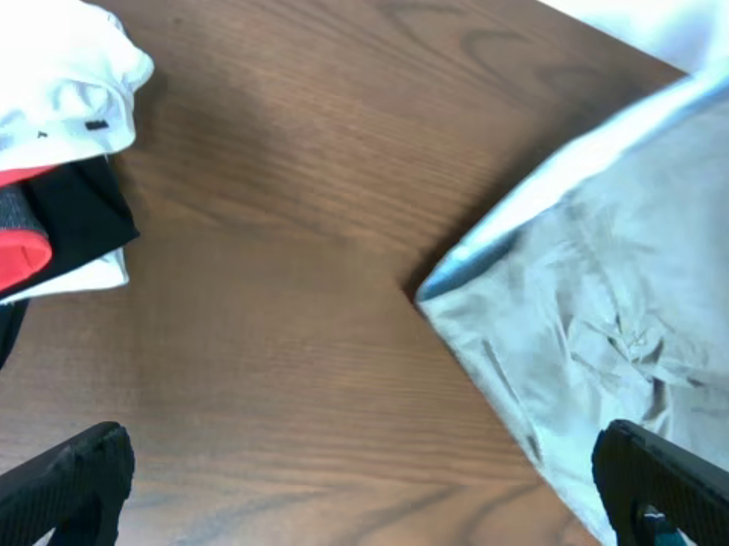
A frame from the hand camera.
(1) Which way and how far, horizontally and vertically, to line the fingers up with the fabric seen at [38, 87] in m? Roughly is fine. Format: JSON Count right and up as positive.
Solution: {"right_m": -0.15, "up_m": 0.05}
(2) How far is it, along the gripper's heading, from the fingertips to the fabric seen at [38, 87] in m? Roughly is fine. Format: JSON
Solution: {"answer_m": 0.17}
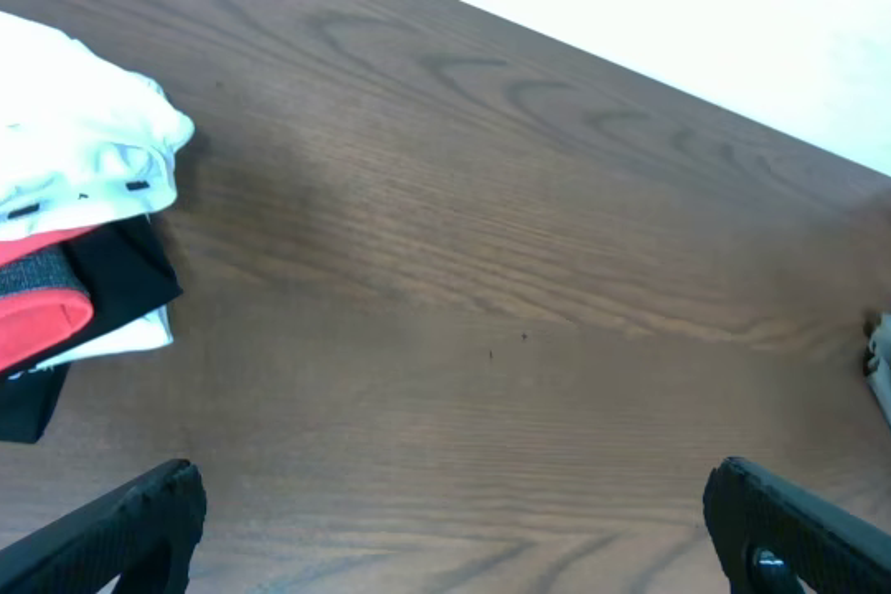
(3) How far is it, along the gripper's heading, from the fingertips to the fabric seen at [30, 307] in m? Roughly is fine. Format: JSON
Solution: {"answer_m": 0.14}
